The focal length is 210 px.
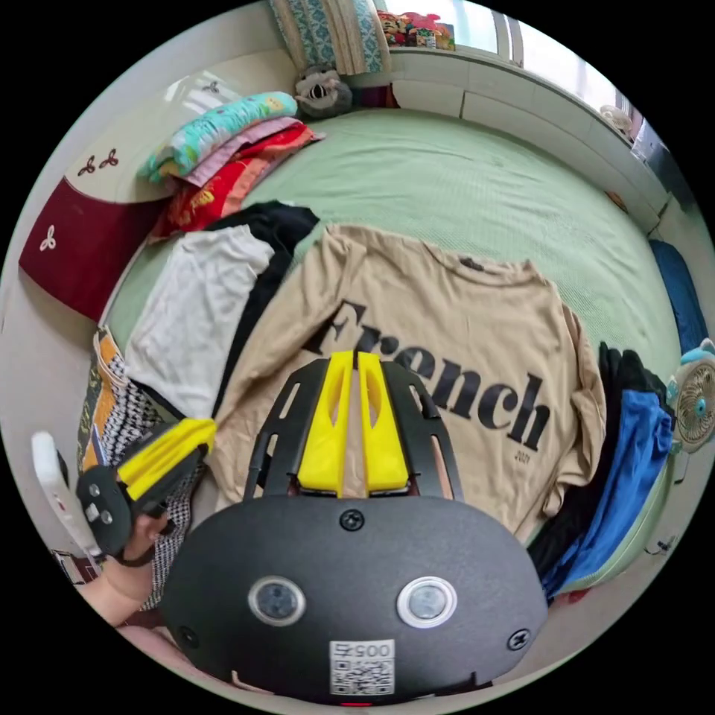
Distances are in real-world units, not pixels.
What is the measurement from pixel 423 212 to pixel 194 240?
49.9 centimetres

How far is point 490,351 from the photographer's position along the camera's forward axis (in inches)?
11.22

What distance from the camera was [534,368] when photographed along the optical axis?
0.263m

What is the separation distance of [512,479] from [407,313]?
30.7 centimetres

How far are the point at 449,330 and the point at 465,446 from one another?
174mm

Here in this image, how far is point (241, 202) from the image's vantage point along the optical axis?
492 millimetres

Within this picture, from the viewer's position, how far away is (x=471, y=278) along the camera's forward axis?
31.2cm

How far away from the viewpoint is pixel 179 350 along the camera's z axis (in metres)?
0.303

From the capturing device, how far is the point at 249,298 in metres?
0.305

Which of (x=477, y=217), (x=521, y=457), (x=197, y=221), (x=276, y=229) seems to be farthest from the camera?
(x=197, y=221)

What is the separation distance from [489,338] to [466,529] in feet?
1.034

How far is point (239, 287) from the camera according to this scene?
291 millimetres

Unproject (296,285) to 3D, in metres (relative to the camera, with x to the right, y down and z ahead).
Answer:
(-0.108, -0.129, 0.328)

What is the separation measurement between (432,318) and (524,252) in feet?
0.911

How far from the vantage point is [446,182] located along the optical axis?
0.401 meters

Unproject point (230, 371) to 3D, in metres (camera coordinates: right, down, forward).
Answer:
(-0.217, 0.015, 0.310)

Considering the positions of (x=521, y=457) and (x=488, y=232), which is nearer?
(x=521, y=457)

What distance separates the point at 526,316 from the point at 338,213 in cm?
43.4

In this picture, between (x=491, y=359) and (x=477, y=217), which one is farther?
(x=477, y=217)

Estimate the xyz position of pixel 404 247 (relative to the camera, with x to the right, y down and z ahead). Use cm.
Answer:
(7.6, -19.7, 32.5)

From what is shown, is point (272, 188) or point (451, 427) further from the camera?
point (272, 188)

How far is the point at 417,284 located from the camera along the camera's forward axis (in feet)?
1.059

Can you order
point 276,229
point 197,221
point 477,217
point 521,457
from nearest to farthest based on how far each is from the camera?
point 521,457
point 276,229
point 477,217
point 197,221
